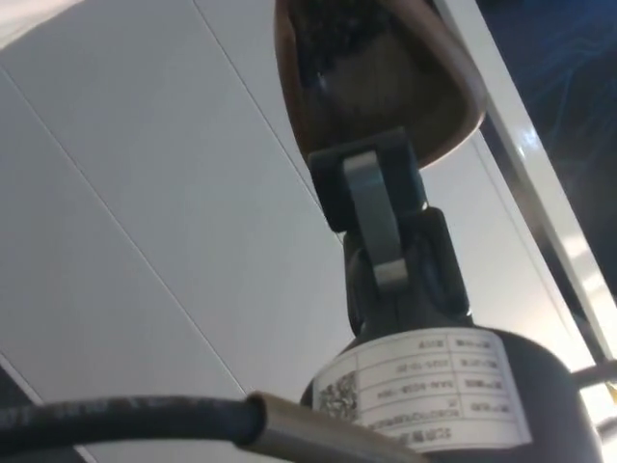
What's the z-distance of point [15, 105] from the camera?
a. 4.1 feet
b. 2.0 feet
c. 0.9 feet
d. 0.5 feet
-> a. 4.1 feet
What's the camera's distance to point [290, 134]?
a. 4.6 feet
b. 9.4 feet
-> a. 4.6 feet
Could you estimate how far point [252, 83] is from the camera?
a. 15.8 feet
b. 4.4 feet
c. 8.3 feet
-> b. 4.4 feet
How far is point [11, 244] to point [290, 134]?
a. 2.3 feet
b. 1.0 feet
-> a. 2.3 feet
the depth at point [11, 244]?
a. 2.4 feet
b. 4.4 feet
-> b. 4.4 feet
